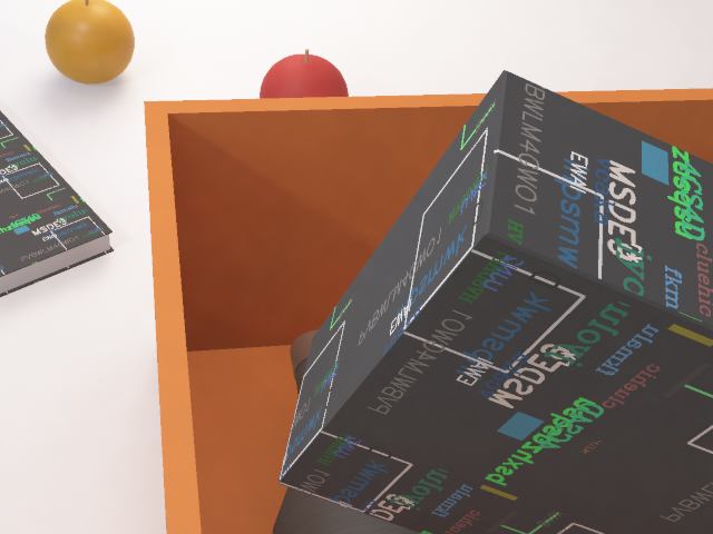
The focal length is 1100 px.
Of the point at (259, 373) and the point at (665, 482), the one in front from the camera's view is the point at (665, 482).
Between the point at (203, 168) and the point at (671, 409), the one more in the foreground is the point at (671, 409).
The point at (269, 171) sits 56 cm from the camera.
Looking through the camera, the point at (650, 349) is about 28 cm away.
